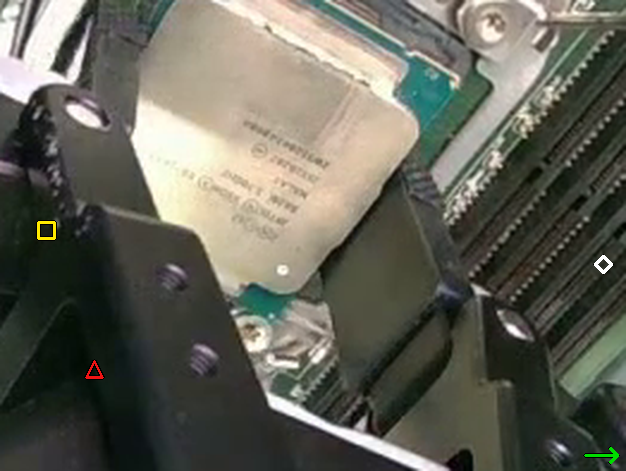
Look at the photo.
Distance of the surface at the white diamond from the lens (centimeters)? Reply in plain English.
The camera is 18.5cm from the surface at the white diamond.
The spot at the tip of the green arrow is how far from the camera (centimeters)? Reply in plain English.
I'd estimate 11.8cm.
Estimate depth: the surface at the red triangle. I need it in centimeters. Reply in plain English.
The depth is 8.1cm.
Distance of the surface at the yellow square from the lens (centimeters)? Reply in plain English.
Close to 9.9cm.
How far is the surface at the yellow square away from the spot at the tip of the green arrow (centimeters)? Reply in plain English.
Around 7.1cm, point to point.
